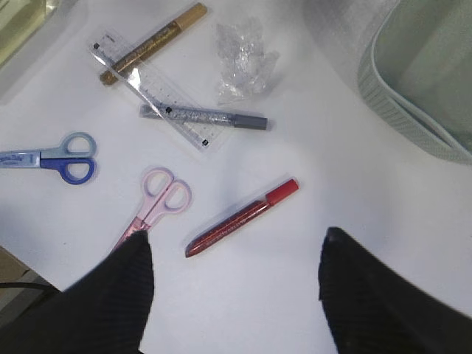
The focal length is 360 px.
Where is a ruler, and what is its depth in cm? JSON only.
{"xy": [200, 125], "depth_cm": 37.1}
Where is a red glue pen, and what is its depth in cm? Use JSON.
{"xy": [276, 195], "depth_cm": 35.4}
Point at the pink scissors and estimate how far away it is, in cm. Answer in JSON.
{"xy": [155, 208], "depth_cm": 36.9}
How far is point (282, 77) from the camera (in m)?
0.373
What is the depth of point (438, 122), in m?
0.359
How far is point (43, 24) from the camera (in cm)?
39.3
